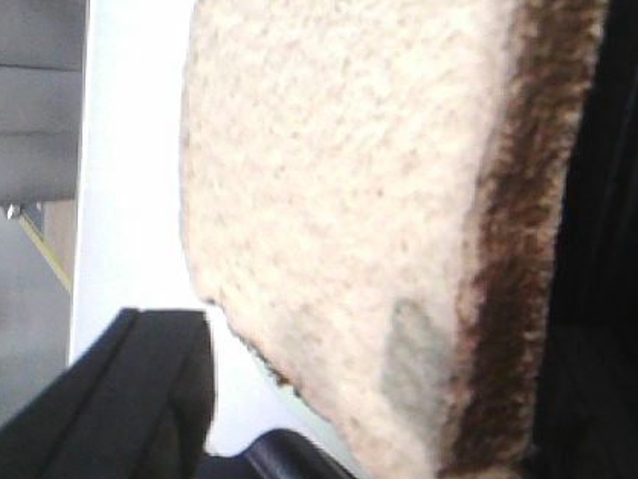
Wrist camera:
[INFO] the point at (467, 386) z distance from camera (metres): 0.117
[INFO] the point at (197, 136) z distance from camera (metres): 0.185
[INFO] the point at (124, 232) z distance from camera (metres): 0.423
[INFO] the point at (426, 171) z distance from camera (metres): 0.119
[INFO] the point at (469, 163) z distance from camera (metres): 0.111
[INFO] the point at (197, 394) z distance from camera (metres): 0.104
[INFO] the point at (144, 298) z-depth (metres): 0.406
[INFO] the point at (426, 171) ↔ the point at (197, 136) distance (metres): 0.082
